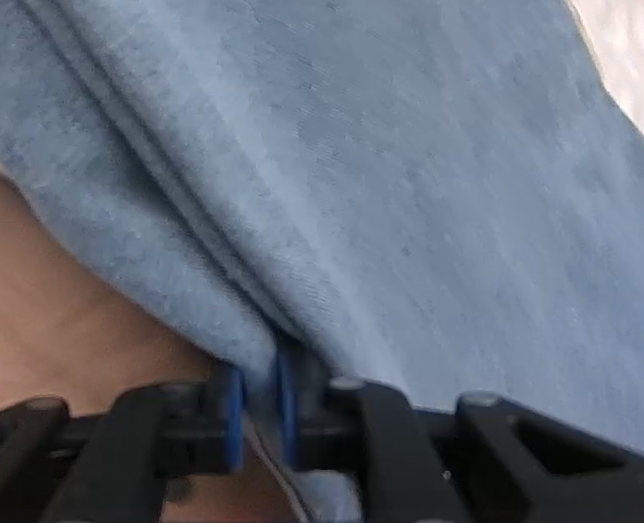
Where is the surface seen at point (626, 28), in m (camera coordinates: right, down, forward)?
(0.229, -0.162, 0.388)

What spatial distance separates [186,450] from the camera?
0.09 meters

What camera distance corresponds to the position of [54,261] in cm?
17.3

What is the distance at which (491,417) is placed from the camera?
89 millimetres

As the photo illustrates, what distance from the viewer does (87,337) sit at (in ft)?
0.58

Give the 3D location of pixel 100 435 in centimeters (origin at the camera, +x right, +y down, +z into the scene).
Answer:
(-3.0, 2.5, 8.0)

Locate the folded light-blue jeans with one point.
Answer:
(262,59)

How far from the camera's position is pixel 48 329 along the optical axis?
171mm

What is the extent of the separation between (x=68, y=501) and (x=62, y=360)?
119 millimetres

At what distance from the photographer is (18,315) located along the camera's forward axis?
0.17m

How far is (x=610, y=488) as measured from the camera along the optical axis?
6.9 cm

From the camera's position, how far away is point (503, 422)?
0.09 metres
